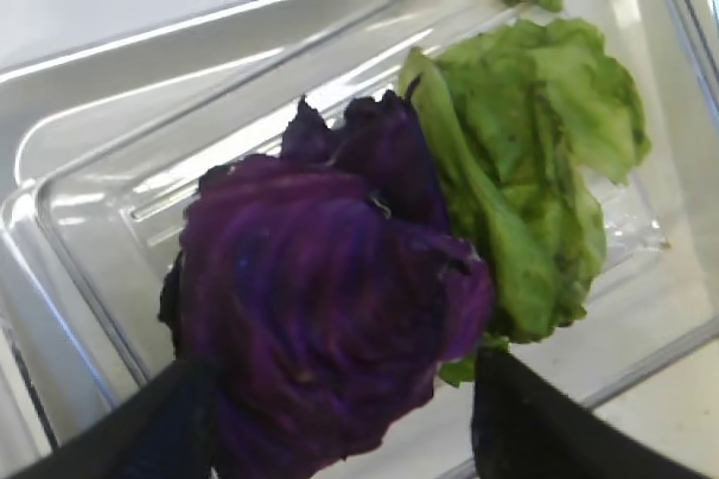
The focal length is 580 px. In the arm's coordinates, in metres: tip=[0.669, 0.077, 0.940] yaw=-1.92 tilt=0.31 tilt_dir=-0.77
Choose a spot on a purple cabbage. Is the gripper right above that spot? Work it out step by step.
Purple cabbage: at (318, 321)
Spot straight below the gripper: (321, 336)
Gap right in the picture ≈ -0.001 m
Gap up in the picture ≈ 0.004 m
Picture right, in the arm's axes = (cos(yaw), sin(yaw)) = (cos(-1.92), sin(-1.92)) = (-0.342, -0.940)
Picture up, in the arm's axes = (-sin(yaw), cos(yaw)) = (0.940, -0.342)
Move = gap right × picture right + gap up × picture up = -0.001 × (-0.342, -0.940) + 0.004 × (0.940, -0.342) = (0.004, 0.000) m
New position = tip + move = (0.669, 0.077) + (0.004, 0.000) = (0.673, 0.077) m
Length of the move = √(0.004² + 0.000²) = 0.004 m
Lined up (within 0.02 m)? 0.004 < 0.02, so yes
